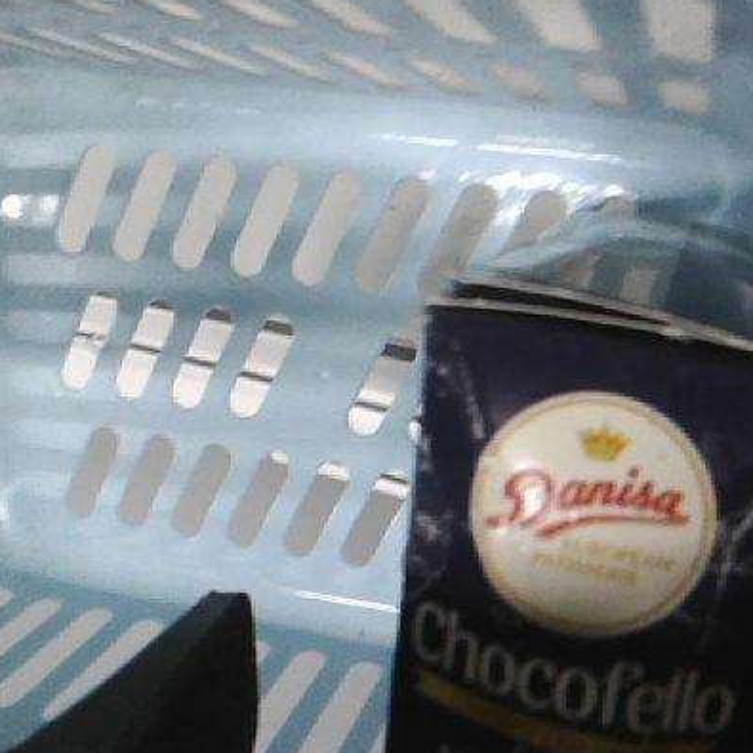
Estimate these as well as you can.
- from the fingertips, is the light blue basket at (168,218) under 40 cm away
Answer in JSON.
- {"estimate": true}
